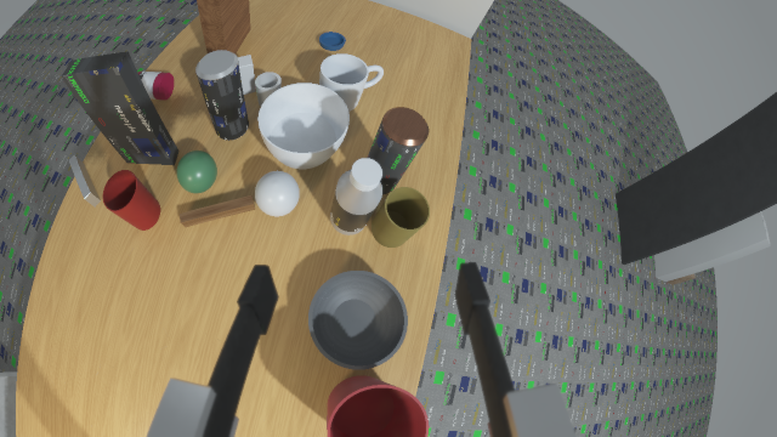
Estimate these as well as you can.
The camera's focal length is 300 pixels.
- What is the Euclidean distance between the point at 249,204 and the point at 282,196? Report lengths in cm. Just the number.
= 5.6
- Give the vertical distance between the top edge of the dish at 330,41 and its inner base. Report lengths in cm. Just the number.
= 0.9
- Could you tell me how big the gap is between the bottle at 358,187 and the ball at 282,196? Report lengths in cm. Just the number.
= 4.3
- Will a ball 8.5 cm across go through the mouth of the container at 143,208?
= No.
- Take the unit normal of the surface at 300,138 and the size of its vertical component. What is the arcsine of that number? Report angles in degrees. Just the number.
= 90
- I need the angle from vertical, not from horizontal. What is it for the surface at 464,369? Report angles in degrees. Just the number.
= 90
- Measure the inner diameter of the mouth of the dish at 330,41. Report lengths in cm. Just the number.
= 4.3
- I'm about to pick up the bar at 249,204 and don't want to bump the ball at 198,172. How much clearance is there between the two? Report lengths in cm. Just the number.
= 2.1
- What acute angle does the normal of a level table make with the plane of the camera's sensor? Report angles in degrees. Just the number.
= 65
